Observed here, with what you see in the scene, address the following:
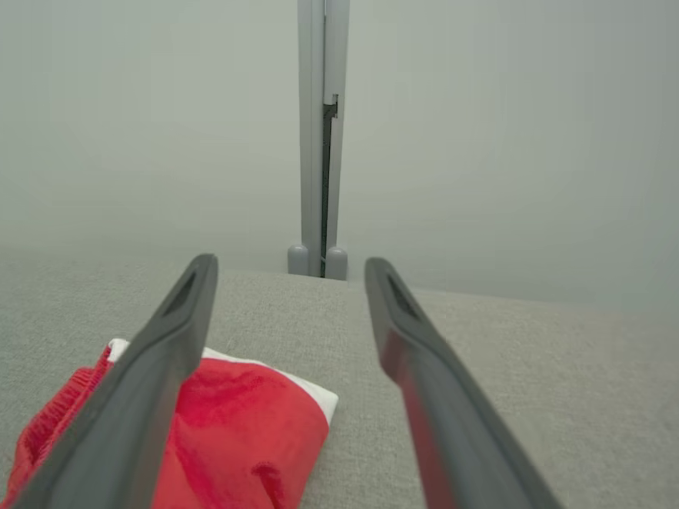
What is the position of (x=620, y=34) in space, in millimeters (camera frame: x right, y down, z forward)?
(333, -262, 462)

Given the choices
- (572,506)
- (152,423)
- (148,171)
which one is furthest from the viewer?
(148,171)

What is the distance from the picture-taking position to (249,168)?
60.1 cm

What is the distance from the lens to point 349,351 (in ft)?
0.958

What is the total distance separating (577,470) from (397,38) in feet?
1.595

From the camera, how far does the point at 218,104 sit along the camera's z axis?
0.554 meters

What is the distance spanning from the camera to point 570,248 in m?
0.608

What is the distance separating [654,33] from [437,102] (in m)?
0.251

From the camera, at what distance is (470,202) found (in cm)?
59.1

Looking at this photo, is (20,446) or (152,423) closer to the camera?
(152,423)

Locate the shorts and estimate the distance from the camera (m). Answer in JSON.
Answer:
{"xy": [237, 435], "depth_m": 0.180}

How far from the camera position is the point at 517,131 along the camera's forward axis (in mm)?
532

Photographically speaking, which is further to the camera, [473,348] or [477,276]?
[477,276]

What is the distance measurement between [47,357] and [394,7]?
0.531 metres

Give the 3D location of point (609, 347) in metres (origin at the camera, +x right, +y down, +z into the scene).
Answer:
(0.218, 0.075, 0.325)

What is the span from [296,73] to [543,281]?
1.656 feet

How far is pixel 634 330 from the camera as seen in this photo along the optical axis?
349 millimetres

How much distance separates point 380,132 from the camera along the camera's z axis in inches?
21.78
